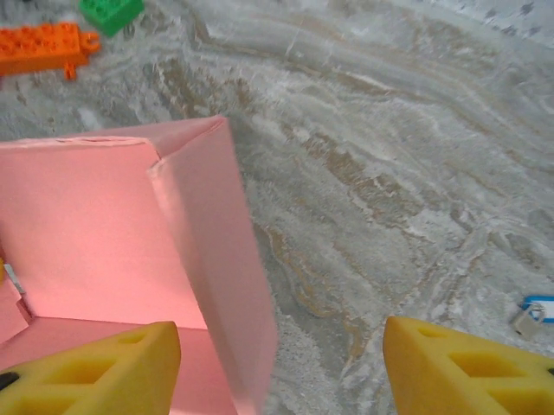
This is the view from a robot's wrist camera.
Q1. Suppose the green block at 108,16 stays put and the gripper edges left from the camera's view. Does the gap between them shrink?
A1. yes

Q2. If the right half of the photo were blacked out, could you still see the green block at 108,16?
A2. yes

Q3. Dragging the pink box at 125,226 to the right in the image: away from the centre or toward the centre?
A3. toward the centre

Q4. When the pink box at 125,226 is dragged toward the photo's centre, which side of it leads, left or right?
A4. right

